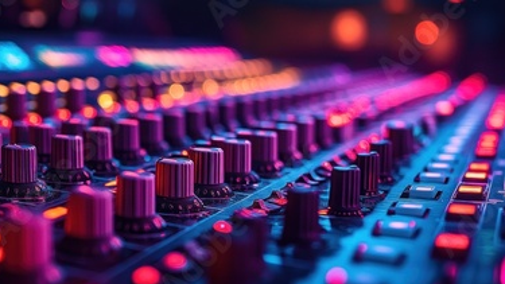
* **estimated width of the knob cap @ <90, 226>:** 1.0 cm
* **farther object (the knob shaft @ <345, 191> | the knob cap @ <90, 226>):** The knob shaft
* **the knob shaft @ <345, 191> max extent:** 1.2 cm
